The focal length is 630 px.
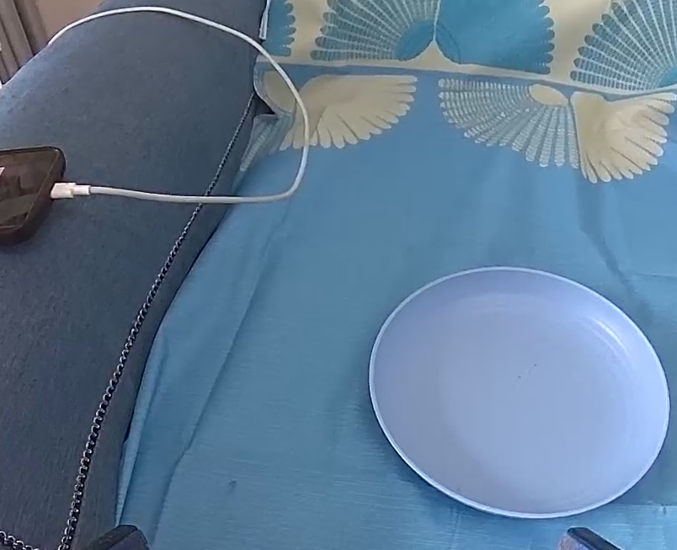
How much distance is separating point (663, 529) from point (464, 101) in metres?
0.469

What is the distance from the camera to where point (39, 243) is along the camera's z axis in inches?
12.75

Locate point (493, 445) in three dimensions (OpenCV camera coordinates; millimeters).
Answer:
(94, 101, 359)

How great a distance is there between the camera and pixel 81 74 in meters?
0.438

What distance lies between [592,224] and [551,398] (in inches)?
7.43

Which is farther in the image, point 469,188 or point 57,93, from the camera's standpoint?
point 469,188

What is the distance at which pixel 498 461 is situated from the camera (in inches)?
13.82

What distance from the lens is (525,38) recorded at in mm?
623

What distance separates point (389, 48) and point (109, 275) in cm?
42.3

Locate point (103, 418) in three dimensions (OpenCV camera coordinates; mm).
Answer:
(-144, 83, 356)

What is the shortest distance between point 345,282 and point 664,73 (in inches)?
17.30

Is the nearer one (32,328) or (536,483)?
(32,328)

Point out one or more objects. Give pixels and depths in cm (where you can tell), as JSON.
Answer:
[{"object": "white charging cable", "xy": [298, 99]}, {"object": "pale blue plate", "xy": [519, 392], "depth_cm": 38.8}]

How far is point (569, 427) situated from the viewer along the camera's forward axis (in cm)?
36.4

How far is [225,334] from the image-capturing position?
1.450 feet

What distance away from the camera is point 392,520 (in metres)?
0.333

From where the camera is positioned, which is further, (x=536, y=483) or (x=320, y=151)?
(x=320, y=151)

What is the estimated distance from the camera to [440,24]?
636 millimetres
